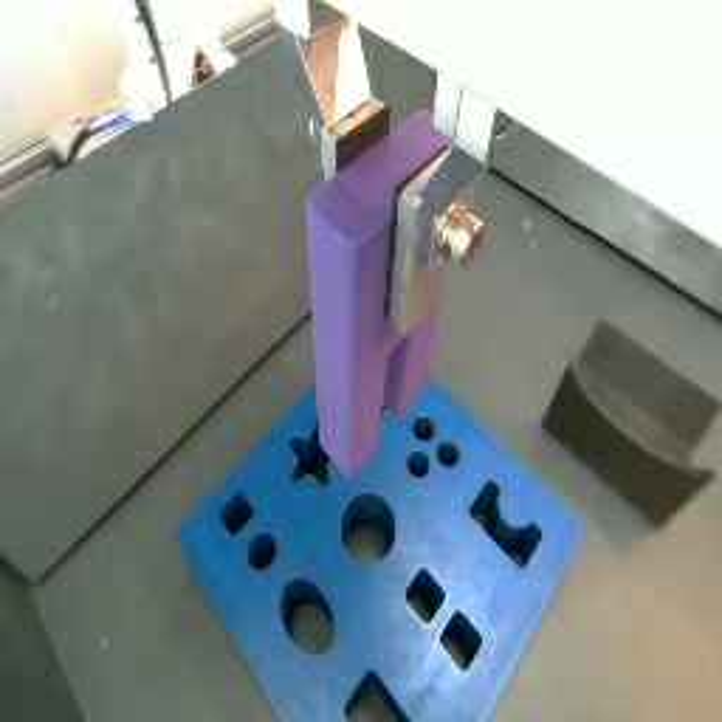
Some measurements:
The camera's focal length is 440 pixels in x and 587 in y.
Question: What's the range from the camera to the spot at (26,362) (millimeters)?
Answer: The estimated depth of the spot at (26,362) from the camera is 320 millimeters.

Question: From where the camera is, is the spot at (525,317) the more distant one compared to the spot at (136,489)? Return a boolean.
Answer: true

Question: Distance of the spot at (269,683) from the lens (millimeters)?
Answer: From the lens, the spot at (269,683) is about 294 millimeters away.

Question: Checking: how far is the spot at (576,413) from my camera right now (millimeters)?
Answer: The distance from the camera to the spot at (576,413) is 394 millimeters.

